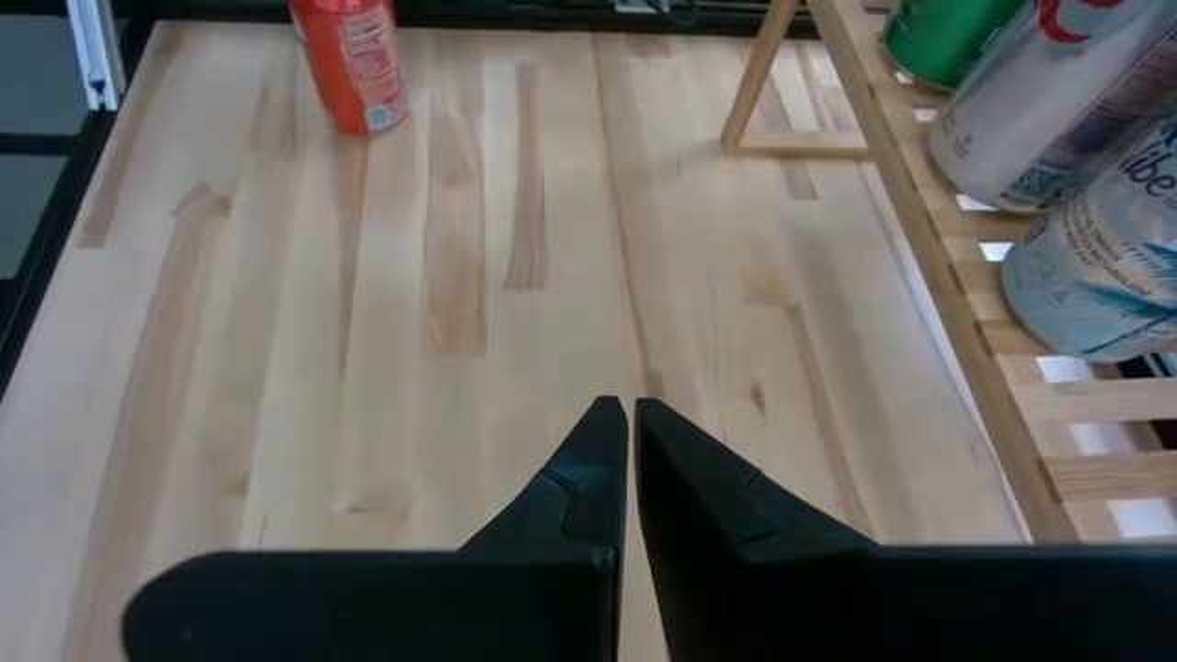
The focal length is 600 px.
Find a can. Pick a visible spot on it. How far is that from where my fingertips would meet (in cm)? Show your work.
Where the fingertips would meet: pixel (642, 427), depth: about 10.9 cm
Can: pixel (344, 28), depth: about 37.7 cm
Ahead = object depth - fingertip depth = 37.7 - 10.9 = 26.8 cm
Right of the fingertips: about -16.3 cm
Down from the fingertips: about -20.7 cm
Total distance = sqrt(ahead^2 + right^2 + down^2) = sqrt(26.8^2 + (-16.3)^2 + (-20.7)^2) = 37.6 cm
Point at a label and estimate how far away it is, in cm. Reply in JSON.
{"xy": [1089, 273], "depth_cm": 19.4}
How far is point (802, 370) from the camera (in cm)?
39.6
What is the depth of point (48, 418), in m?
0.333
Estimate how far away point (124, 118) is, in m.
0.442
